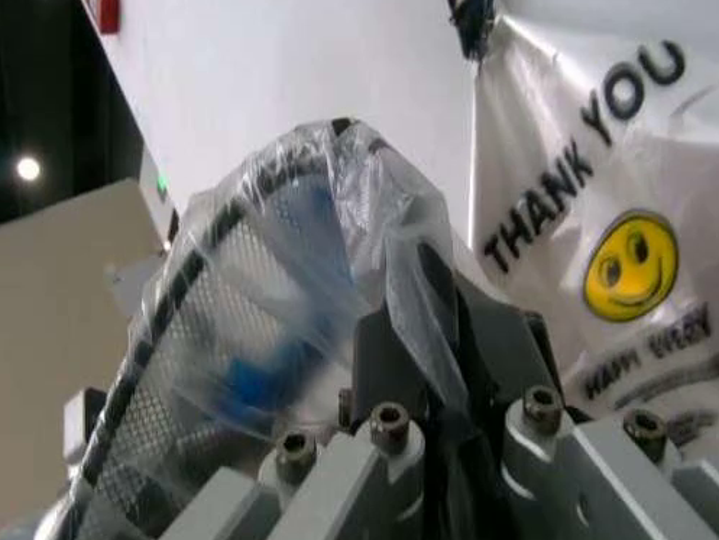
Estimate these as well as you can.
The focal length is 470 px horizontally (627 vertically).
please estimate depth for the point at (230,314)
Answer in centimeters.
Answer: 20.2 cm.
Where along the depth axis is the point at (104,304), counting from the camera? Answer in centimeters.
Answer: 222.9 cm.
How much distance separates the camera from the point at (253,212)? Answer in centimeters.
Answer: 18.1 cm.
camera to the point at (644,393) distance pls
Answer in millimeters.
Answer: 422 mm.
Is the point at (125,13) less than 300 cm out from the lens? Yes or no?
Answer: Yes.
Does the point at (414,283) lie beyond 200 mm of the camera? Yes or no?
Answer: No.
